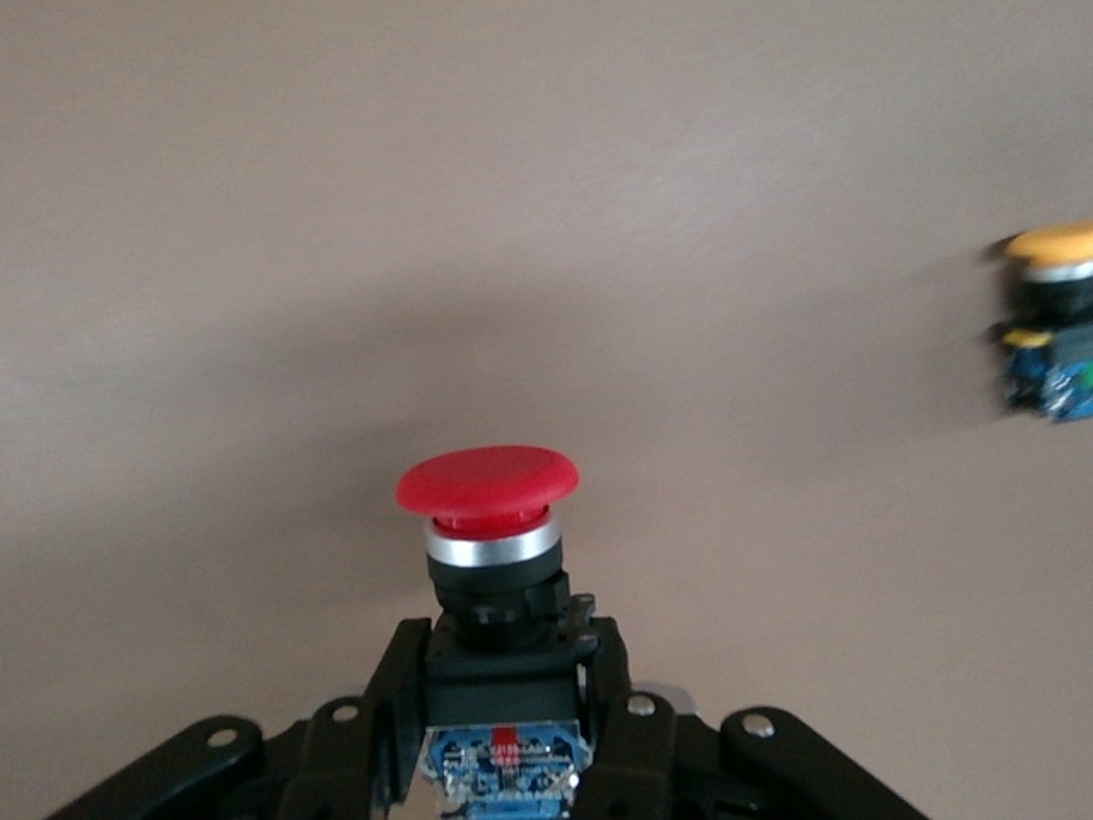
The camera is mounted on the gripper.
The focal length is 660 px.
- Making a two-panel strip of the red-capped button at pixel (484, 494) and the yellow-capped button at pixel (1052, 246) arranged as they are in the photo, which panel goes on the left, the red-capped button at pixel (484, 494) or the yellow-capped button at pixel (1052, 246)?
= the red-capped button
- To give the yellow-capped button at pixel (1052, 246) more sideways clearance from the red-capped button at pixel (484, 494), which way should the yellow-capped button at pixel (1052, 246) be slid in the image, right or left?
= right
